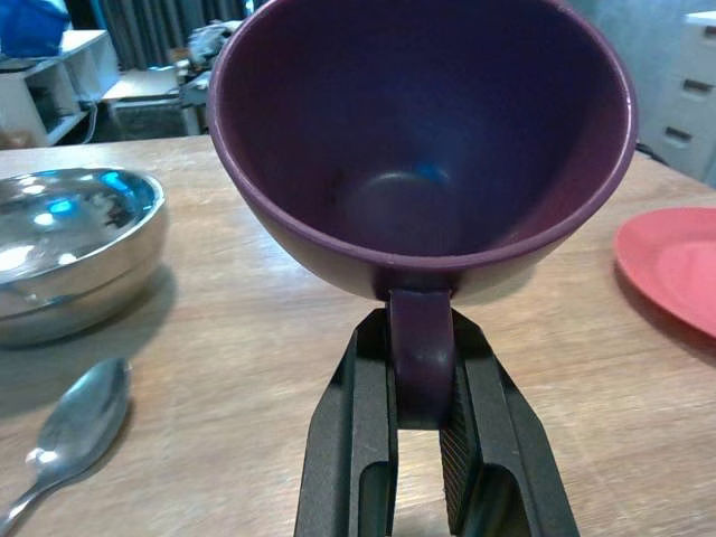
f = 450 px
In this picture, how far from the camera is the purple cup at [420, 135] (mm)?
152 millimetres.
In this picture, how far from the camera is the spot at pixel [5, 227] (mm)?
307 millimetres.
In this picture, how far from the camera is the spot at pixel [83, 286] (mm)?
250 millimetres.
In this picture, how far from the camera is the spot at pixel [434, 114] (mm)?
147 millimetres.
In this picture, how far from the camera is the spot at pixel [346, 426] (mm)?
71 millimetres.
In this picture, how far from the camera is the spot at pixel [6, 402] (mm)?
242 millimetres.
